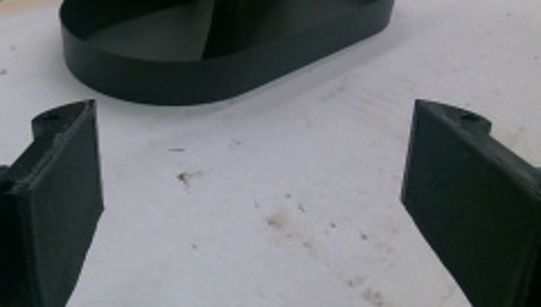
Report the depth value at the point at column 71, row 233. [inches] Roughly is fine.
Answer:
3 in
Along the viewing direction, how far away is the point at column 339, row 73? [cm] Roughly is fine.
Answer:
34 cm
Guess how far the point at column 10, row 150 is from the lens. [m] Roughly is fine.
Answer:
0.24 m
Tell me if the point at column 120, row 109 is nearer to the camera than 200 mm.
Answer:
no
